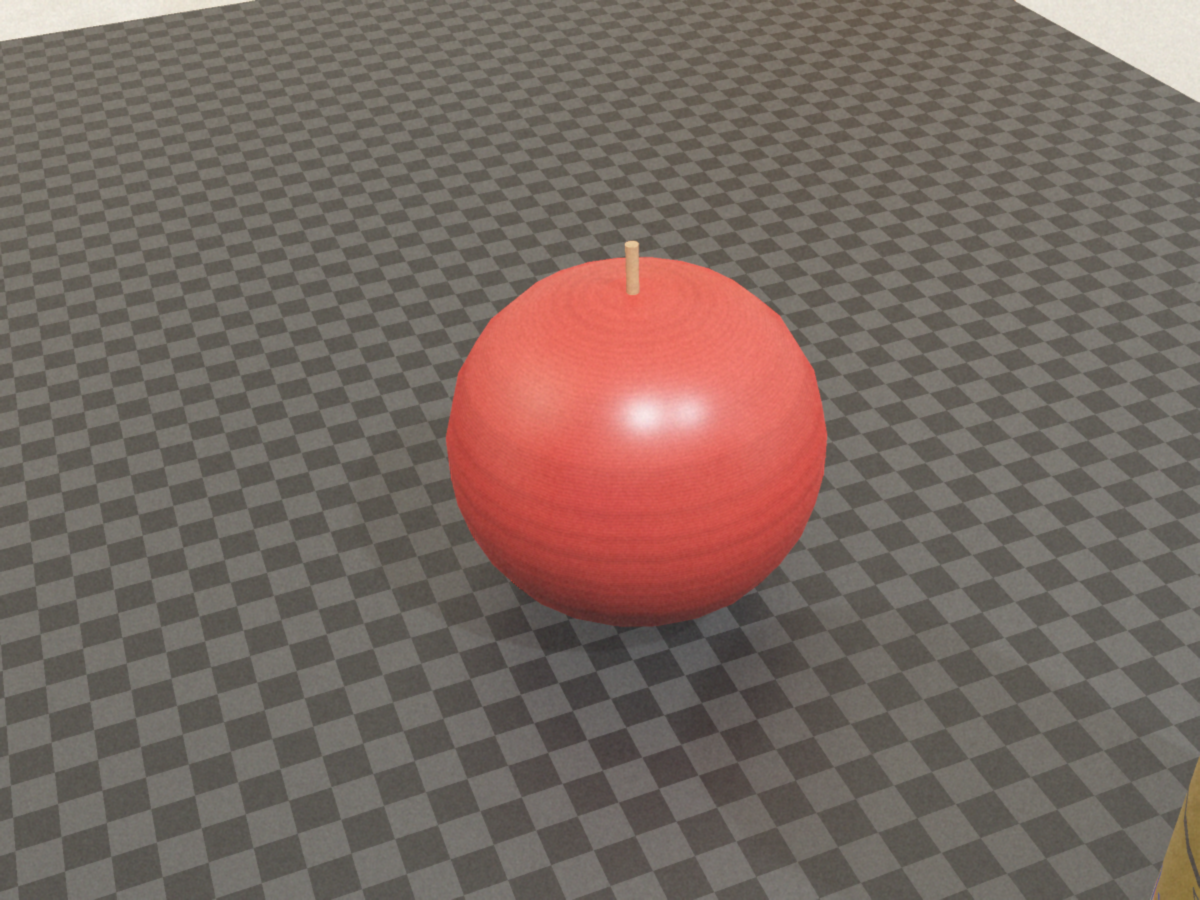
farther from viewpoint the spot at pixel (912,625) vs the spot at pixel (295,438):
the spot at pixel (295,438)
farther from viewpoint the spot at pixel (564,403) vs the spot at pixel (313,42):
the spot at pixel (313,42)
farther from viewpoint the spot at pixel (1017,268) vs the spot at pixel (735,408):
the spot at pixel (1017,268)
